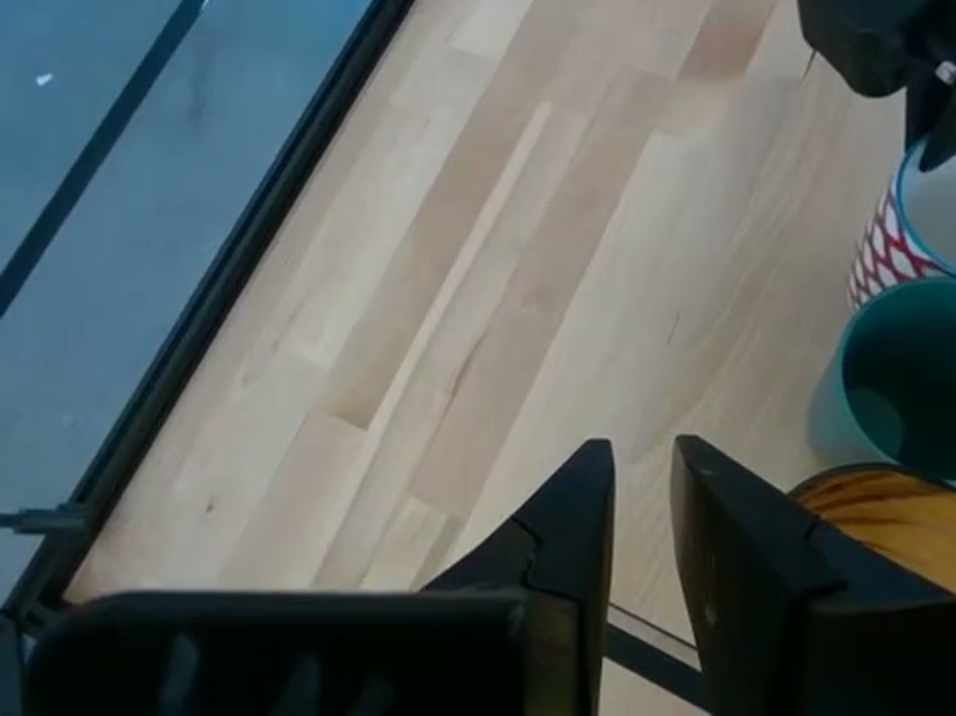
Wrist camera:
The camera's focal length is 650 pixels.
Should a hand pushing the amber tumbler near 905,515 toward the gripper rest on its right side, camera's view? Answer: yes
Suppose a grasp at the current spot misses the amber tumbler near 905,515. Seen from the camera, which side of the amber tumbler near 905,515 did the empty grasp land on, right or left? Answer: left
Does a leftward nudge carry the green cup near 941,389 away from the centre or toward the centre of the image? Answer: toward the centre
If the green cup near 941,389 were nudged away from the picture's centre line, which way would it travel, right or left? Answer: right
